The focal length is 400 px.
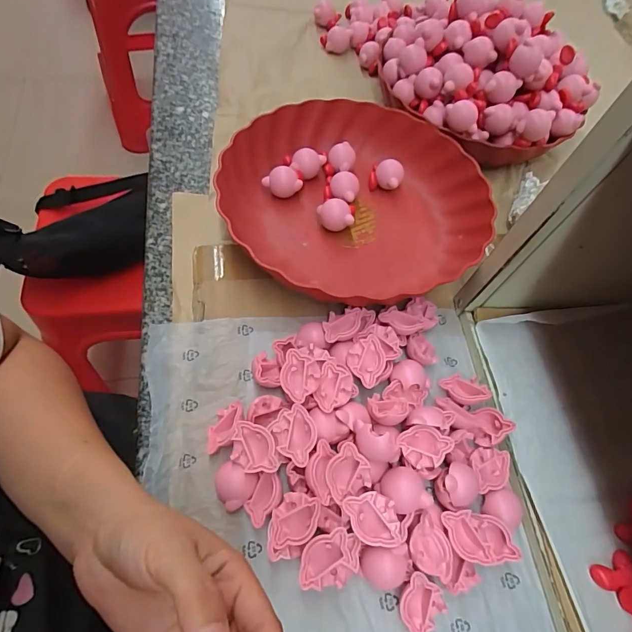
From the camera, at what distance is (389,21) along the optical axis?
0.57 m

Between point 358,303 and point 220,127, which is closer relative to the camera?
point 358,303

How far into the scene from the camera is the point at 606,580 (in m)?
0.25

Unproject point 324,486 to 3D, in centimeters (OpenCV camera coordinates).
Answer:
(0.6, 11.0, 25.8)

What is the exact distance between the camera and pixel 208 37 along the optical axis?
0.53m

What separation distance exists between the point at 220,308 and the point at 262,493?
0.496 ft

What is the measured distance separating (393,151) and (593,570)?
1.319 ft

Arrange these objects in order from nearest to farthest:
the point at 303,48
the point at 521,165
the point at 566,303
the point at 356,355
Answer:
1. the point at 356,355
2. the point at 566,303
3. the point at 521,165
4. the point at 303,48

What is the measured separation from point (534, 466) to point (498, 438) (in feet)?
0.10

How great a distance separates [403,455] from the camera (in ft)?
0.89

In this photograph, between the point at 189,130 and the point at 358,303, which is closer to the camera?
the point at 358,303

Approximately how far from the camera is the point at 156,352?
12.32 inches

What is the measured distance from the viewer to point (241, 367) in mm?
307

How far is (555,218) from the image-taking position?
0.24m

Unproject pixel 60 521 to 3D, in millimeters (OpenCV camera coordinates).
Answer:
(-145, 116, 230)

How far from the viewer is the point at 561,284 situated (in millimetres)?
333

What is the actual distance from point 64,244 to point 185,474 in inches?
17.35

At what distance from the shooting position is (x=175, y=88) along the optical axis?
471 millimetres

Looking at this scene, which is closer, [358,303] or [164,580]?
[164,580]

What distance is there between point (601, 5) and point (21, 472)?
1.08 m

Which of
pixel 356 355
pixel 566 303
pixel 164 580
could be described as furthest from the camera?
pixel 566 303

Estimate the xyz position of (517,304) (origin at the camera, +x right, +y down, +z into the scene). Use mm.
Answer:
(171, -10, 336)

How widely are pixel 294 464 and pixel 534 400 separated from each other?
0.627 ft
